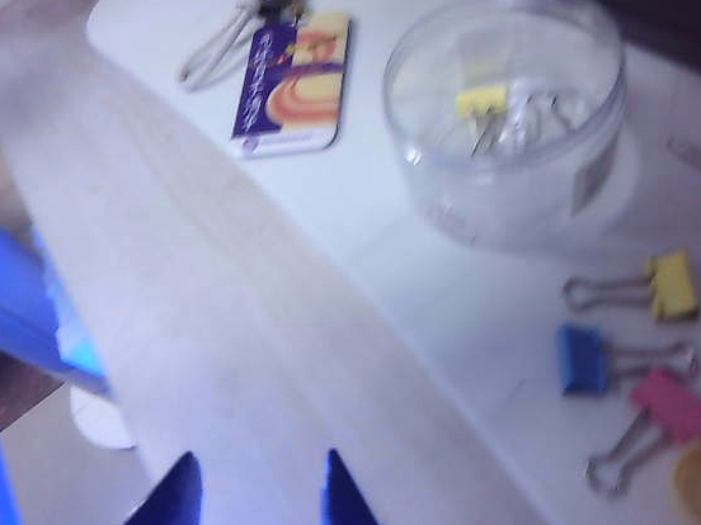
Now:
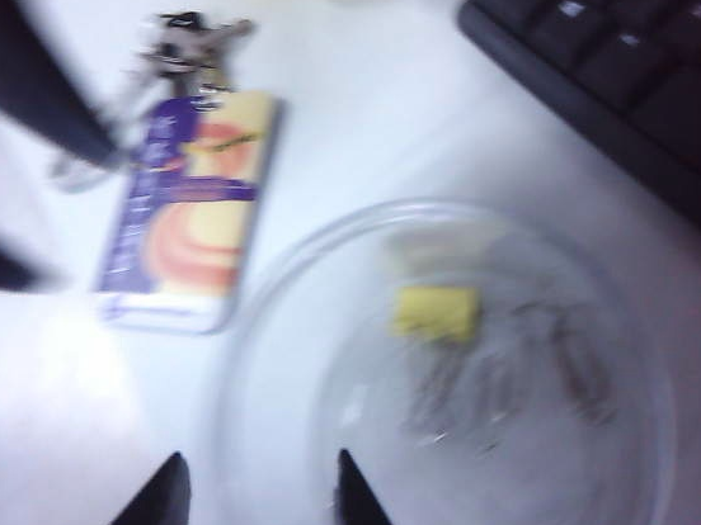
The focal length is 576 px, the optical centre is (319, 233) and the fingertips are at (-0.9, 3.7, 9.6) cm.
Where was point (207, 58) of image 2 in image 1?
out of view
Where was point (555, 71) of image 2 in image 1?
out of view
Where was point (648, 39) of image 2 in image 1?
out of view
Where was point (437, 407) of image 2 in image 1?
[488, 146]
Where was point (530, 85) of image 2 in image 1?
out of view
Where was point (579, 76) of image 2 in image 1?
out of view
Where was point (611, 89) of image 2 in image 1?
out of view
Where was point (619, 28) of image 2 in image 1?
out of view
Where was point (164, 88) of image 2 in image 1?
[261, 22]
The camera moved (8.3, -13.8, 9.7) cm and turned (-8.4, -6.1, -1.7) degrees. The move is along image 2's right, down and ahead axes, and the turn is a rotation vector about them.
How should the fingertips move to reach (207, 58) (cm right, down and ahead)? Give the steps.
Same point in image 1: out of view, so can't triangulate
Estimated depth ≈ 28.2 cm
Right of the camera = (x - centre x) · depth / focal length = (207 - 319) · 28.2 / 576 = -5.5 cm
Down from the camera = (y - centre y) · depth / focal length = (58 - 233) · 28.2 / 576 = -8.6 cm
From the fingertips = (right, down, depth) - fingertips = (-5.5, -8.6, 28.2) - (-0.9, 3.7, 9.6) = (-4.6, -12.3, 18.6) cm
Would the fingertips close on that exact spot? no
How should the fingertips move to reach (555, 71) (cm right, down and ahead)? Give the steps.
Same point in image 1: out of view, so can't triangulate
Estimated depth ≈ 19.8 cm
Right of the camera = (x - centre x) · depth / focal length = (555 - 319) · 19.8 / 576 = 8.1 cm
Down from the camera = (y - centre y) · depth / focal length = (71 - 233) · 19.8 / 576 = -5.6 cm
From the fingertips = (right, down, depth) - fingertips = (8.1, -5.6, 19.8) - (-0.9, 3.7, 9.6) = (9.0, -9.3, 10.2) cm
Would the fingertips close on that exact spot? no
